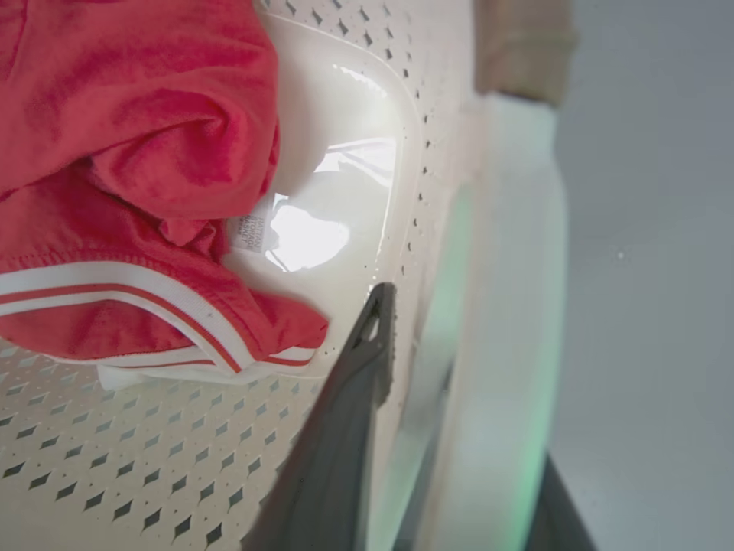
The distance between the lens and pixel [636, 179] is 239 millimeters.
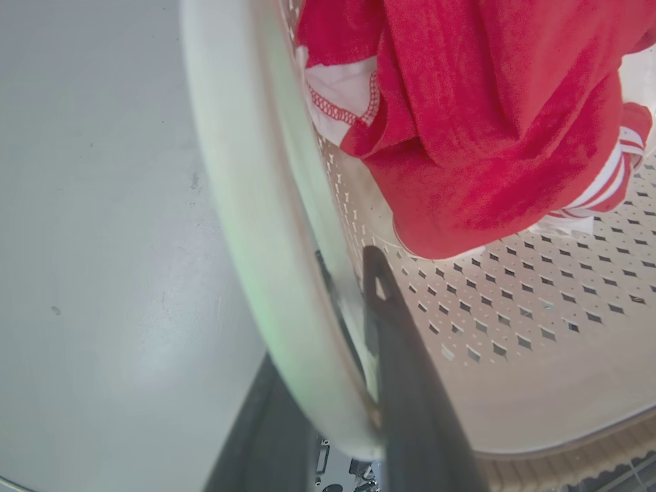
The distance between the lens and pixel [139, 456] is 517 millimeters.
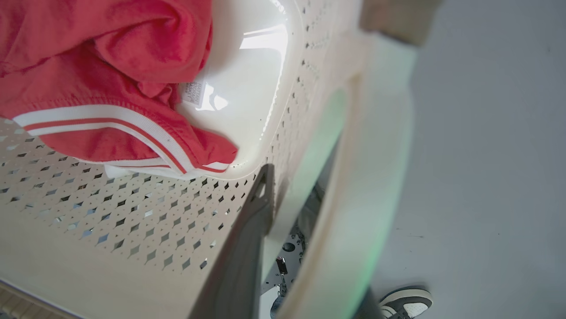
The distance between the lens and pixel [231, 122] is 227 millimeters.
